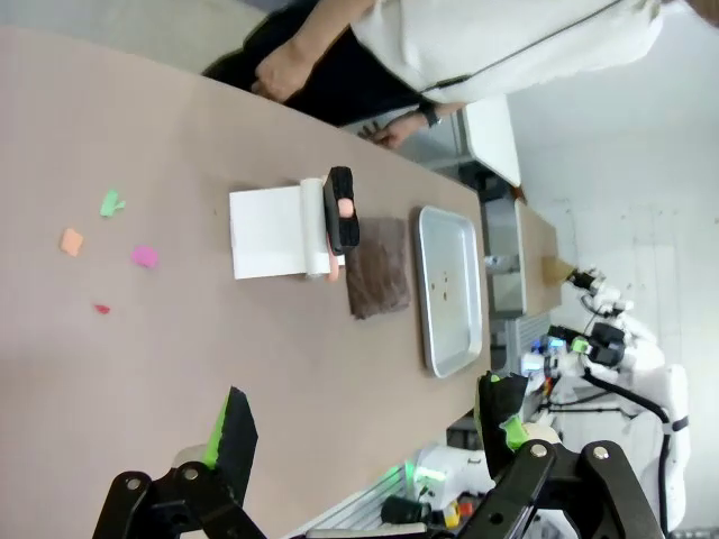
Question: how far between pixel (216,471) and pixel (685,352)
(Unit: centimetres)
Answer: 425 cm

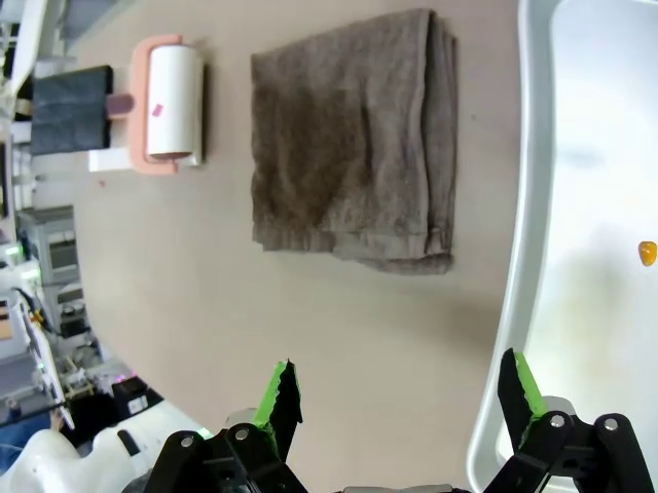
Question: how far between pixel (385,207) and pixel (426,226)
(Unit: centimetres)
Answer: 3 cm

